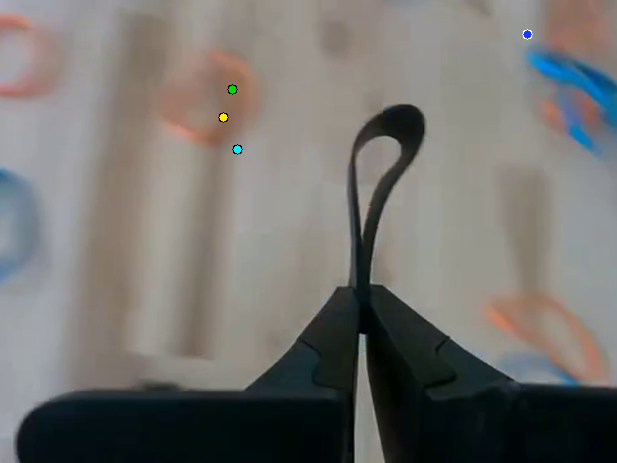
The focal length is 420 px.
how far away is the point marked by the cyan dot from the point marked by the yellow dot 0.025 m
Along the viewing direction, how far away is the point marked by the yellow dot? 0.280 m
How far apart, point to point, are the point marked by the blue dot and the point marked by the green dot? 0.224 m
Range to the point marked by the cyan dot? 0.274 m
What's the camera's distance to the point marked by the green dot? 0.286 m
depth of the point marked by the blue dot 0.306 m
